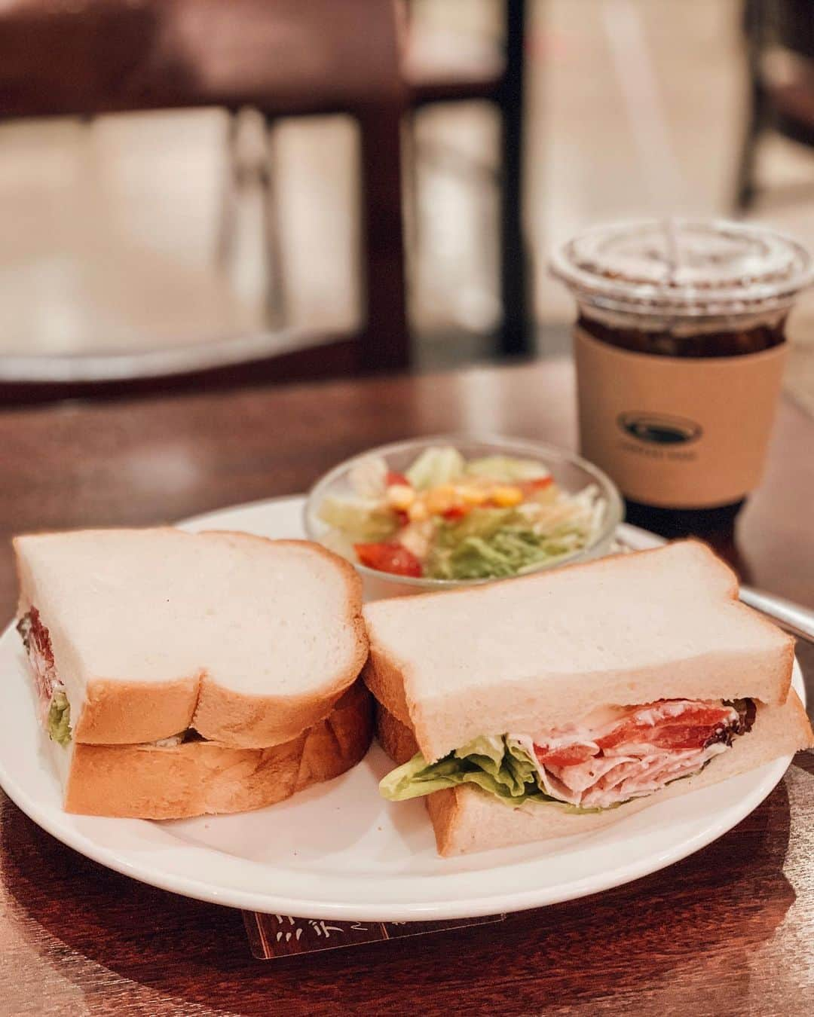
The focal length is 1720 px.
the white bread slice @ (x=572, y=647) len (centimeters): 11.4
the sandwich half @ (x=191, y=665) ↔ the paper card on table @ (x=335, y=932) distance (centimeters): 8.5
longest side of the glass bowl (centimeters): 11.0
